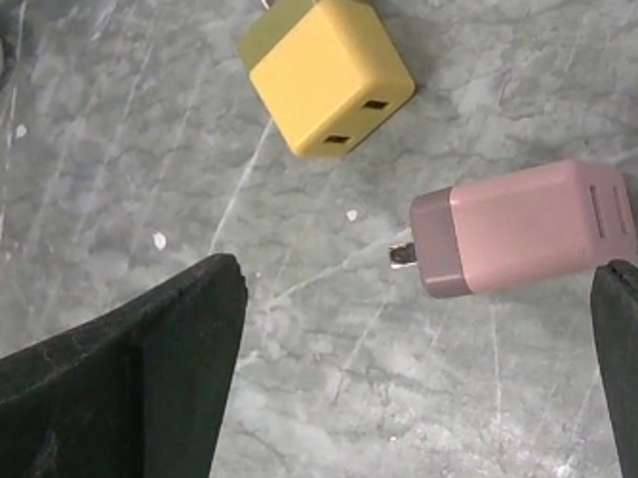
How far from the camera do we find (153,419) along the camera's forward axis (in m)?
0.114

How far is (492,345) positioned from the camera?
0.218 metres

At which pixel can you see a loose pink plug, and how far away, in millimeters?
[524, 229], 165 millimeters

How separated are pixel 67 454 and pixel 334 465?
0.180 metres

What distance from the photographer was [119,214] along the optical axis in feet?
1.086

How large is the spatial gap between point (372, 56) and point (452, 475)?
0.421 ft

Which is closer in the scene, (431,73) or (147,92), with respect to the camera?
(431,73)

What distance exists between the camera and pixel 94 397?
97 mm

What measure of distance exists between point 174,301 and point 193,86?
18.8cm

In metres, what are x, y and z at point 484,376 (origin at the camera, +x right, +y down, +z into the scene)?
(0.049, 0.041, 0.220)

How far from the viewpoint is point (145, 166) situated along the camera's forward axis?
319 millimetres

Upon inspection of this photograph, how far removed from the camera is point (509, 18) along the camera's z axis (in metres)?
0.209

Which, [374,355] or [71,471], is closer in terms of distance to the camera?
[71,471]

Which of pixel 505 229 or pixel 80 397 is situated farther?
pixel 505 229

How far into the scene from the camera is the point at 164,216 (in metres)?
0.312

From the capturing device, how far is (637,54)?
185mm

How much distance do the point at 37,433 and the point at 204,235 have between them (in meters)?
0.214

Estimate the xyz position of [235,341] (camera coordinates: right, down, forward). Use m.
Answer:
(-0.016, 0.020, 0.157)
